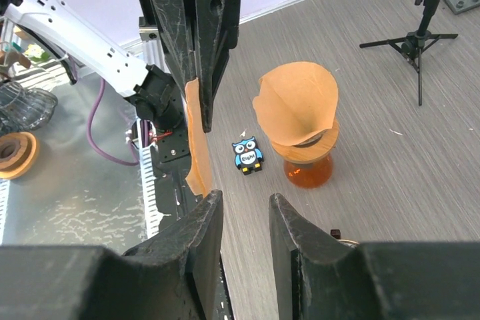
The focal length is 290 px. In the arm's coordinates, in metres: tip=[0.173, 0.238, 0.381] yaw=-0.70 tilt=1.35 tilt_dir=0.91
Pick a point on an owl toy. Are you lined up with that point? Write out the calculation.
Owl toy: at (249, 158)
Going straight down, the gripper lands at: (290, 273)
Gap right in the picture ≈ -0.062 m
Gap up in the picture ≈ 0.209 m
Picture right, in the arm's axes = (cos(yaw), sin(yaw)) = (cos(-0.70), sin(-0.70)) = (0.765, -0.644)
Picture up, in the arm's axes = (-sin(yaw), cos(yaw)) = (0.644, 0.765)
Move = gap right × picture right + gap up × picture up = -0.062 × (0.765, -0.644) + 0.209 × (0.644, 0.765) = (0.087, 0.200) m
Target = tip + move = (0.173, 0.238) + (0.087, 0.200) = (0.260, 0.438) m
Length of the move = √(0.087² + 0.200²) = 0.218 m
Lined up (within 0.02 m)? 0.218 ≥ 0.02, so no
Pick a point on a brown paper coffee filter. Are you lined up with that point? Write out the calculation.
Brown paper coffee filter: at (295, 103)
Going straight down, the gripper lands at: (290, 273)
Gap right in the picture ≈ 0.031 m
Gap up in the picture ≈ 0.205 m
Picture right, in the arm's axes = (cos(yaw), sin(yaw)) = (cos(-0.70), sin(-0.70)) = (0.765, -0.644)
Picture up, in the arm's axes = (-sin(yaw), cos(yaw)) = (0.644, 0.765)
Move = gap right × picture right + gap up × picture up = 0.031 × (0.765, -0.644) + 0.205 × (0.644, 0.765) = (0.156, 0.137) m
Target = tip + move = (0.173, 0.238) + (0.156, 0.137) = (0.329, 0.375) m
Length of the move = √(0.156² + 0.137²) = 0.208 m
Lined up (within 0.02 m)? 0.208 ≥ 0.02, so no
